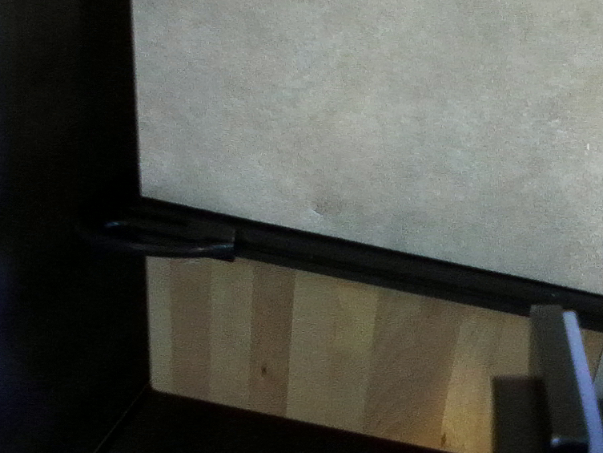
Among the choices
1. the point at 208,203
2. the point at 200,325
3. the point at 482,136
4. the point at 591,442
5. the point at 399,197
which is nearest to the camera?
the point at 591,442

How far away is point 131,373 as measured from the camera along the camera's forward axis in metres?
1.000

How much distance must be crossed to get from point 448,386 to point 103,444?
53.5 centimetres

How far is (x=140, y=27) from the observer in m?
0.513

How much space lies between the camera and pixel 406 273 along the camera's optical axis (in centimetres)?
51.8

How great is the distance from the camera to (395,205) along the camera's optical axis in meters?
0.511

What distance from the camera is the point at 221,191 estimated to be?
0.542 meters

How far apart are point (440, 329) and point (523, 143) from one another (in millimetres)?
143

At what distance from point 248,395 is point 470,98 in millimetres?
278

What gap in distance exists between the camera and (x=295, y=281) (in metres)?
0.565

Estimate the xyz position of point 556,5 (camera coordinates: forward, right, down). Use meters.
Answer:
(0.435, 0.133, -0.116)

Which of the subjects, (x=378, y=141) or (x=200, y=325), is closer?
(x=378, y=141)

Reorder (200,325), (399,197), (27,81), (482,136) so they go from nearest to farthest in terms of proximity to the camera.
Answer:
(482,136) < (399,197) < (200,325) < (27,81)

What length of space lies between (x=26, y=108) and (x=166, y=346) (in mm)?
203

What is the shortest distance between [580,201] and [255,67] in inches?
7.94

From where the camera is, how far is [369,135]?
1.632ft

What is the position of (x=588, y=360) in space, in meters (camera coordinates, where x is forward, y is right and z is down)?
(0.515, 0.184, 0.085)

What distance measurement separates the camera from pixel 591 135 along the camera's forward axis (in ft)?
1.497

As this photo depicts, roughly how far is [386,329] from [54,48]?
327 mm

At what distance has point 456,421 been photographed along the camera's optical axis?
57.4 centimetres

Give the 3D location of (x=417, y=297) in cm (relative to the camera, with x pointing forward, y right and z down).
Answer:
(54.2, 7.5, 4.6)

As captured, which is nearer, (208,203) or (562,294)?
(562,294)

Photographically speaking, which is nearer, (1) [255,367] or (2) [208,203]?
(2) [208,203]
